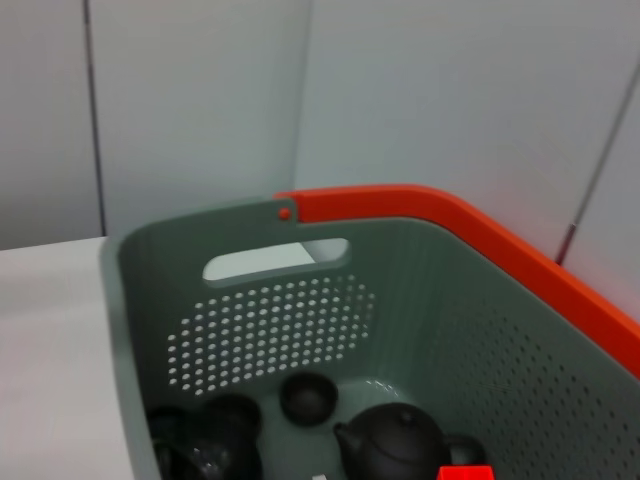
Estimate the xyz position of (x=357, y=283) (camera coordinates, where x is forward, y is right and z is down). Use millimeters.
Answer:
(504, 26, 33)

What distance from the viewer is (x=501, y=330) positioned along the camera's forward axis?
438 millimetres

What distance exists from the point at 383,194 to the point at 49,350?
1.056 feet

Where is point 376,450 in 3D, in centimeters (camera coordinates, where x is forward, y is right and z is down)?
(43.4, 3.6, 14.8)

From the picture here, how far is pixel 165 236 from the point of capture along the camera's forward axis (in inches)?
15.75

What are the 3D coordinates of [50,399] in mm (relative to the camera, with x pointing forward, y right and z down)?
(490, -221, 125)

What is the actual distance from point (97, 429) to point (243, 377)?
11.6 centimetres

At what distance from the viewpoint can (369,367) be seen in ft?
1.817

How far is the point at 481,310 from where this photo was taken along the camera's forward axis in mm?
453

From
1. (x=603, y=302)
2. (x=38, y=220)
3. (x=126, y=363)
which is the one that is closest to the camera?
(x=126, y=363)

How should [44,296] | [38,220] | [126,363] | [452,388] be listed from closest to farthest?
1. [126,363]
2. [452,388]
3. [44,296]
4. [38,220]

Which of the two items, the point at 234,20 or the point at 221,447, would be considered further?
the point at 234,20

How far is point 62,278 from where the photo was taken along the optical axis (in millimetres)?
624

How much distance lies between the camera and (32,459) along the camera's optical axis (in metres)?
0.442

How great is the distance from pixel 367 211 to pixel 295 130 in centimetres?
32.6

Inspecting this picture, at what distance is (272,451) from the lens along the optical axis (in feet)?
1.560

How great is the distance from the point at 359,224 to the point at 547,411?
188mm

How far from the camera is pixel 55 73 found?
2.049 ft

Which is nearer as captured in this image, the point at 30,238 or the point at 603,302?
the point at 603,302

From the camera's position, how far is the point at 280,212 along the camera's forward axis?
43.4cm

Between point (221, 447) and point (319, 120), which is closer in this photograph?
point (221, 447)

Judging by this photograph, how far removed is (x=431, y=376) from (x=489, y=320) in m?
0.095

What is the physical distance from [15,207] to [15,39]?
0.611ft
